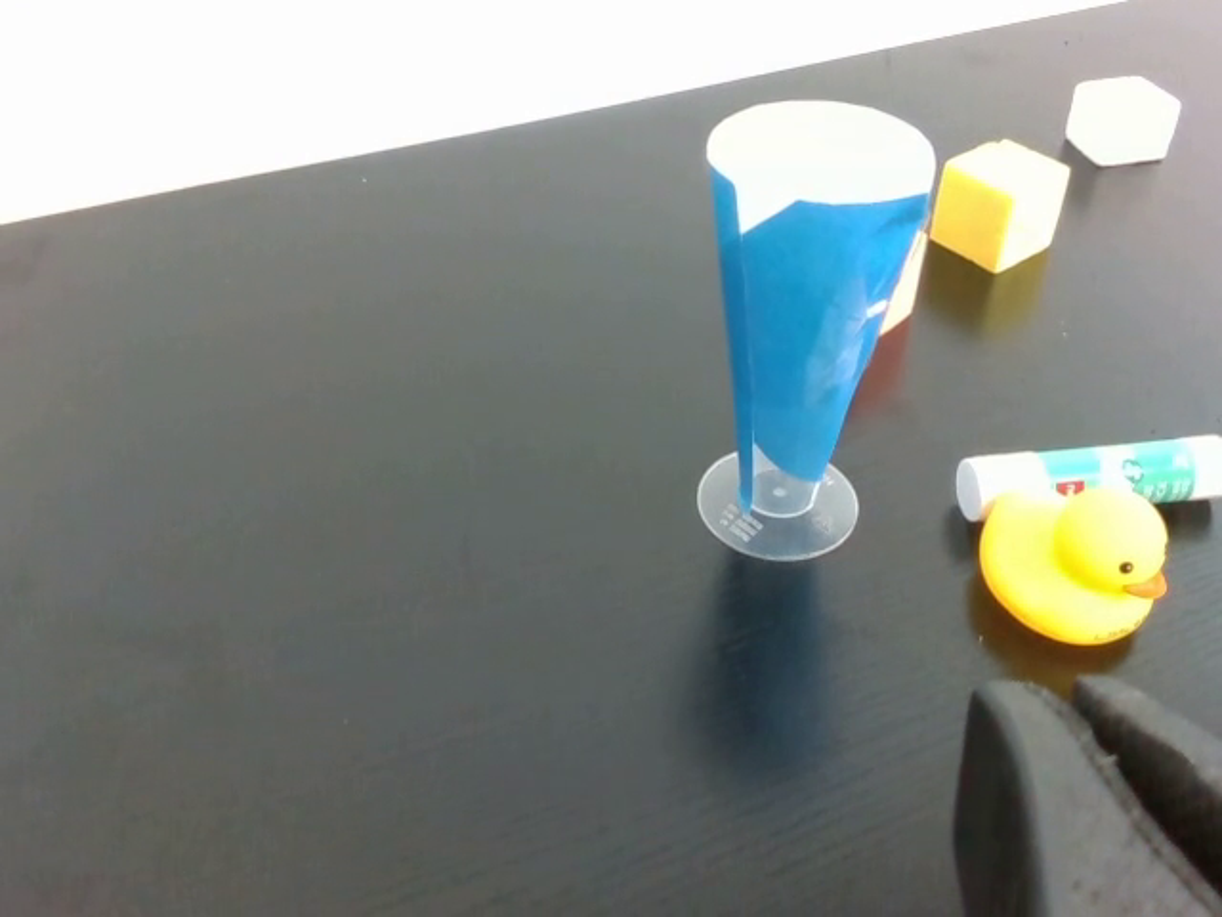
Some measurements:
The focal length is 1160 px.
**From the camera's viewpoint, should the glue stick at pixel [1169, 469] be moved left or right to close the sideways gap to the light blue cup at pixel [821, 182]?
Options: right | left**
left

**Imagine looking back at the camera from the far side of the scene. Would the glue stick at pixel [1169, 469] be on your left or right compared to the light blue cup at pixel [821, 182]?
Options: right | left**
left

